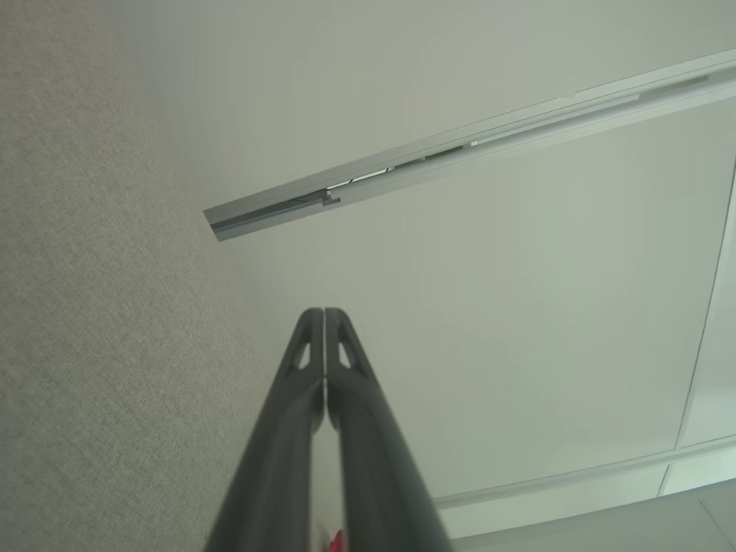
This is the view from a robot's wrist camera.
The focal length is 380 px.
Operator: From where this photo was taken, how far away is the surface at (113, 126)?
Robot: Approx. 26 cm
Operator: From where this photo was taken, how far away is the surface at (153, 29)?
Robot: Approx. 55 cm
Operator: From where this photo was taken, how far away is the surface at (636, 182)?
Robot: Approx. 77 cm
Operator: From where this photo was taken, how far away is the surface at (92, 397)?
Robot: Approx. 17 cm
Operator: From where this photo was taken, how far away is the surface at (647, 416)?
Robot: Approx. 108 cm
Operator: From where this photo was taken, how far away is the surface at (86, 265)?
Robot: Approx. 19 cm
